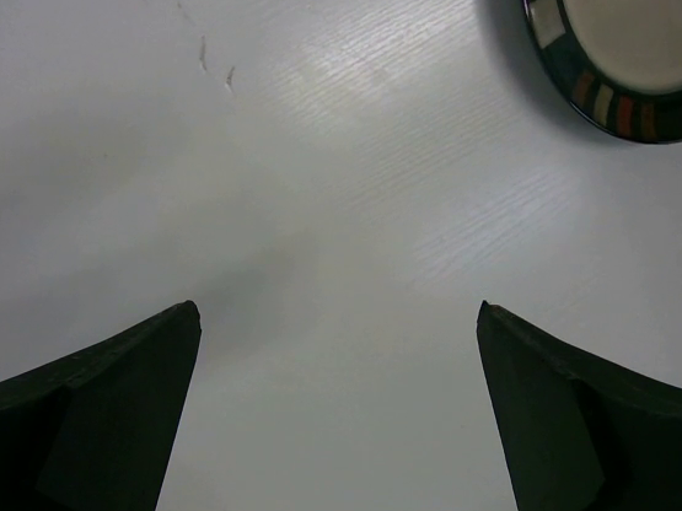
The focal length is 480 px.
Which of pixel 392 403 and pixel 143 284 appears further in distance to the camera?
pixel 392 403

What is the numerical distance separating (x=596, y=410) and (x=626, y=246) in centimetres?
31.6

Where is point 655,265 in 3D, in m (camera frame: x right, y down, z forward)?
(0.238, 0.008, 0.352)

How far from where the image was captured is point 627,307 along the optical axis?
1.174 feet

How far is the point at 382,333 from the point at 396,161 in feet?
0.367

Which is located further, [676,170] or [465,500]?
[465,500]

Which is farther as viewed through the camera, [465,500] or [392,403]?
[465,500]

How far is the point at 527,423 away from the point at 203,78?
226 millimetres

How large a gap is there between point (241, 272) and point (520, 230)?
184 mm

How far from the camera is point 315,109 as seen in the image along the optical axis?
0.880ft

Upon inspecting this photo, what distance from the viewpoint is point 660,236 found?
346 millimetres

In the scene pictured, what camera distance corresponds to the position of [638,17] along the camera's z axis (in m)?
0.288

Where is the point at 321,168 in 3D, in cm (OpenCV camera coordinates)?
(-1.1, -5.0, 27.8)

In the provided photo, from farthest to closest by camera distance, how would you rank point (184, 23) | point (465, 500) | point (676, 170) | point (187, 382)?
point (465, 500) > point (676, 170) > point (184, 23) > point (187, 382)

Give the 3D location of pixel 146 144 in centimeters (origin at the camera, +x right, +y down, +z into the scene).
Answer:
(-10.2, -5.8, 25.5)

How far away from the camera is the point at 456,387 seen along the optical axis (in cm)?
34.3

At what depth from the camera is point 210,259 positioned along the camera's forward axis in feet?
0.914

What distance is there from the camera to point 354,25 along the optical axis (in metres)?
0.260

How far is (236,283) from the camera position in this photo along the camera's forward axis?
0.286 m

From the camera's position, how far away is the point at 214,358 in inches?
11.65

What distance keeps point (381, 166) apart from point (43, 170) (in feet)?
0.589

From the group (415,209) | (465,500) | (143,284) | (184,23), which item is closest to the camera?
(184,23)

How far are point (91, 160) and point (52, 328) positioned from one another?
0.318ft
